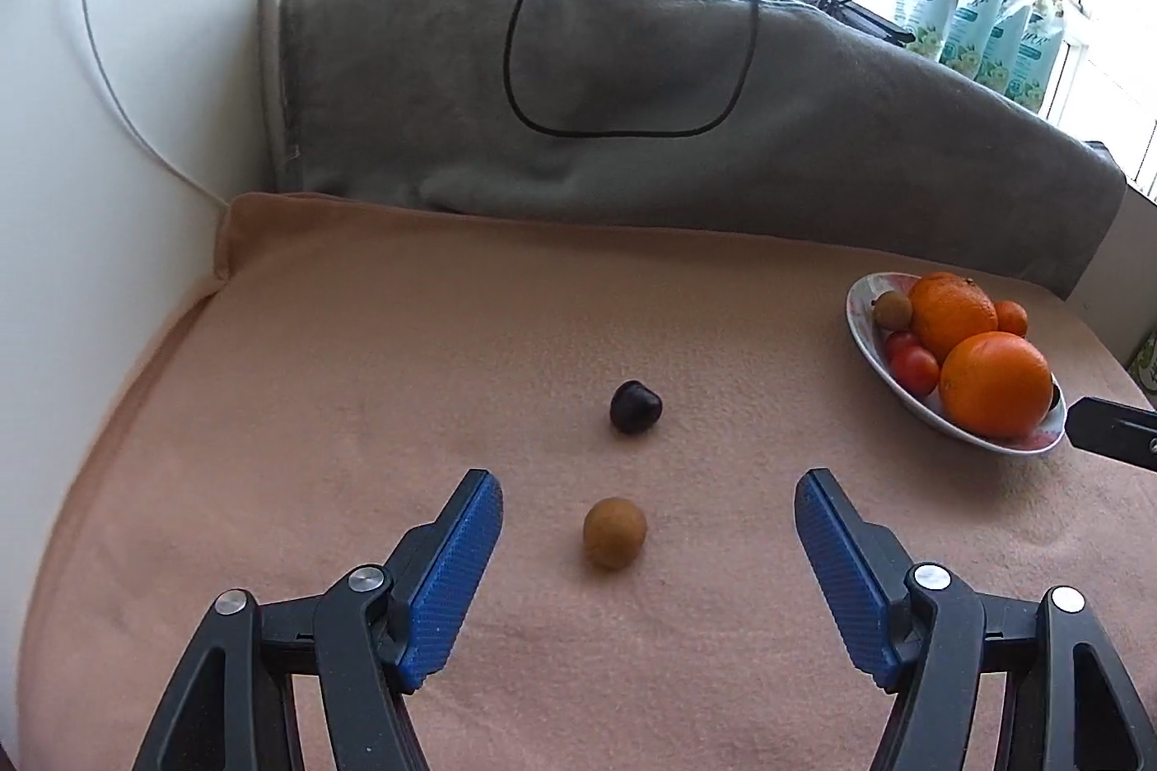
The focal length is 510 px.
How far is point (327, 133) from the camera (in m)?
0.300
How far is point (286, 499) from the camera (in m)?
0.169
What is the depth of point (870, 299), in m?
0.331
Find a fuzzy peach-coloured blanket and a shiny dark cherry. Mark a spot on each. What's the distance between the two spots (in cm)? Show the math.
Fuzzy peach-coloured blanket: pixel (413, 373), depth ~ 24.2 cm
Shiny dark cherry: pixel (634, 406), depth ~ 23.5 cm
Offset across the image ~ 11.6 cm
Depth offset = 24.2 - 23.5 = 0.7 cm
Distance = sqrt(offset across the image**2 + depth offset**2) = sqrt(11.6**2 + 0.7**2) = 11.6 cm
